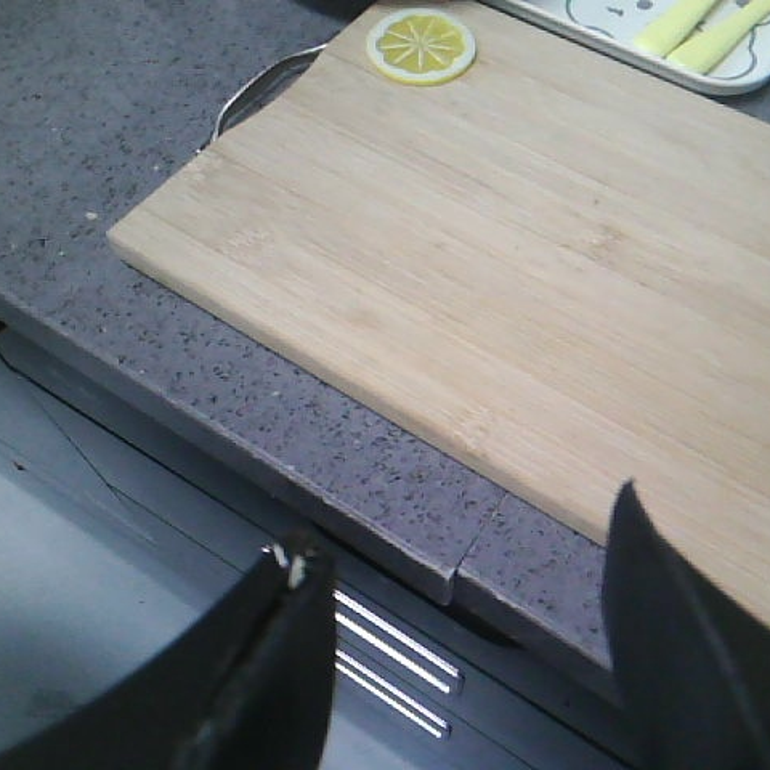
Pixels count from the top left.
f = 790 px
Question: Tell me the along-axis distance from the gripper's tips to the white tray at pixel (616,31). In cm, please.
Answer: 39.9 centimetres more.

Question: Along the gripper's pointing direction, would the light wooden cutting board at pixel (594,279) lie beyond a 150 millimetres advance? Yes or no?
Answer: Yes

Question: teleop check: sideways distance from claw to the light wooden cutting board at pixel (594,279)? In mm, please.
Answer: About 59 millimetres to the right, I think.

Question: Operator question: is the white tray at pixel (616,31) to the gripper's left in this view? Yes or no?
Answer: No

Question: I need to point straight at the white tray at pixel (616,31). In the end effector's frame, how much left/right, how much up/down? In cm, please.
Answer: You'd move 9.0 centimetres to the right and 9.1 centimetres up.

